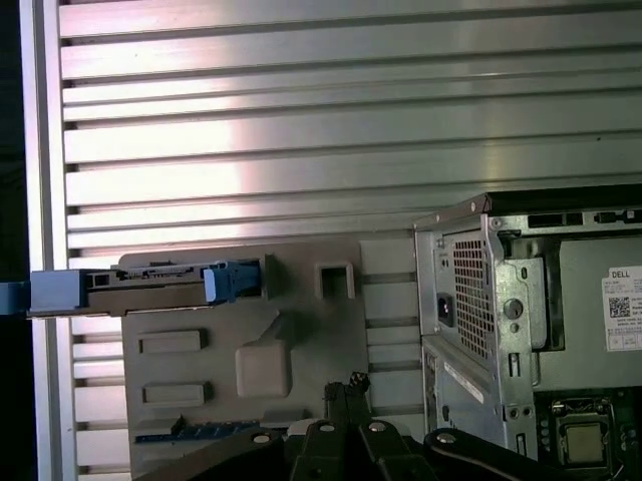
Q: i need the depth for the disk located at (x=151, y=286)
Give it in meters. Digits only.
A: 0.207
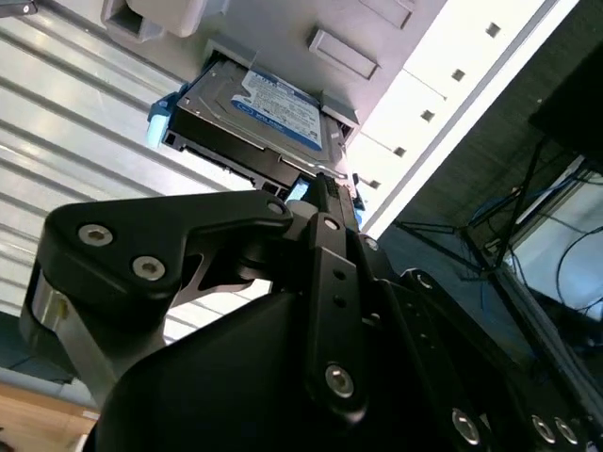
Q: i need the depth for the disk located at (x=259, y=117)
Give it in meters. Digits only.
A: 0.207
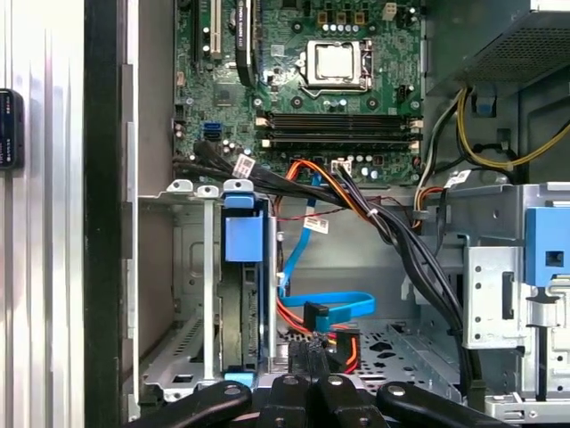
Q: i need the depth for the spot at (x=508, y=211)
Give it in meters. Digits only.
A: 0.222
